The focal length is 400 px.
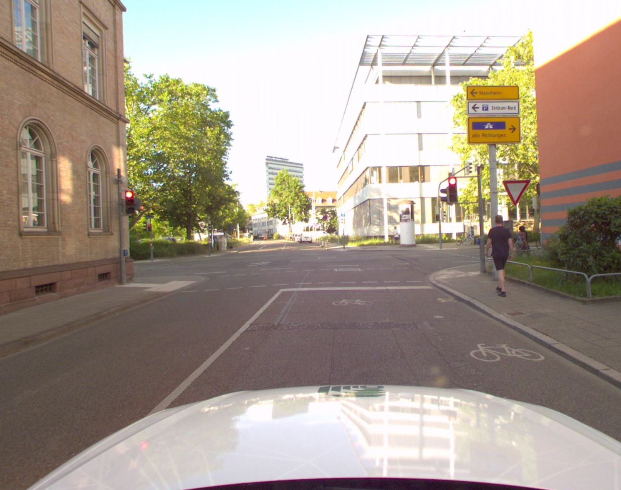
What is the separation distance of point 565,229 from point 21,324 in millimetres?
11646

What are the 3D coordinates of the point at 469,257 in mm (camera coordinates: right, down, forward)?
(8367, 654, 20403)

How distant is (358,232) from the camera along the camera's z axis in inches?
2278

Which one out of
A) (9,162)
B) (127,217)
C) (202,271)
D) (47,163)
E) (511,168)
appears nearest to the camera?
(9,162)

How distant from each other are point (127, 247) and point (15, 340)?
29.3 feet

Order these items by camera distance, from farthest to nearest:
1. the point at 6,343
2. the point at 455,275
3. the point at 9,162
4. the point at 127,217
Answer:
the point at 127,217
the point at 455,275
the point at 9,162
the point at 6,343

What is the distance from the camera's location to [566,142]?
47.3 feet

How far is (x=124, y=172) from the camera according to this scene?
1545 centimetres

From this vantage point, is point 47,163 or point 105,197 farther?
point 105,197

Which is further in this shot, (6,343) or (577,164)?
(577,164)

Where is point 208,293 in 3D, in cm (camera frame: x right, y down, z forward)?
(-291, 139, 1224)

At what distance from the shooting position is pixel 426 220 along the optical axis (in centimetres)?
4662

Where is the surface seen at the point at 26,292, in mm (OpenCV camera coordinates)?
(-6517, 1090, 10110)

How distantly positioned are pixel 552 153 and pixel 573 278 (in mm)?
8367

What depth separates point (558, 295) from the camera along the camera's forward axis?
26.6 ft

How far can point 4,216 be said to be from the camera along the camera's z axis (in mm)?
9511

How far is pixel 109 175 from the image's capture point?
14.5 m

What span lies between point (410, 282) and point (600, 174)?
24.8 ft

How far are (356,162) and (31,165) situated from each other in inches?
1915

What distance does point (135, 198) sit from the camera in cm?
1467

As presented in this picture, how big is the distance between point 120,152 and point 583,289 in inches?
589

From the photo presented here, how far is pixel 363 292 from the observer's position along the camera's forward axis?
416 inches

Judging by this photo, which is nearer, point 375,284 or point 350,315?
point 350,315
